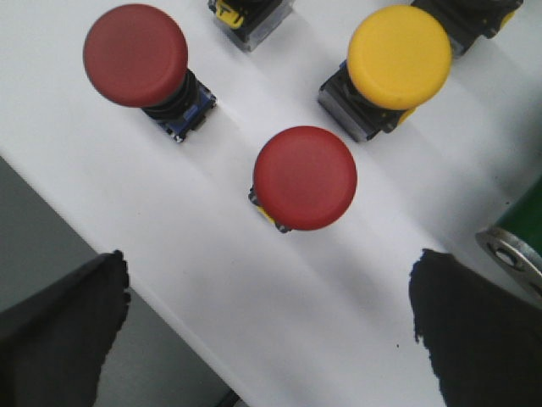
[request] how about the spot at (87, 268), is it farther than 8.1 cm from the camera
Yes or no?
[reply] Yes
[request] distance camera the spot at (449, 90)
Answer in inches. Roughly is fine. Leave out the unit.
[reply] 9
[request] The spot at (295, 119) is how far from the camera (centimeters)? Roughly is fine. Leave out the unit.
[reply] 23
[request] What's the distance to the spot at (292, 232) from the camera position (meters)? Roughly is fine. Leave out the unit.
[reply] 0.22
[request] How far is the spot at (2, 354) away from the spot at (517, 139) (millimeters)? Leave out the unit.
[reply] 244
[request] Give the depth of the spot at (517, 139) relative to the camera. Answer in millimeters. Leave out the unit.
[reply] 227
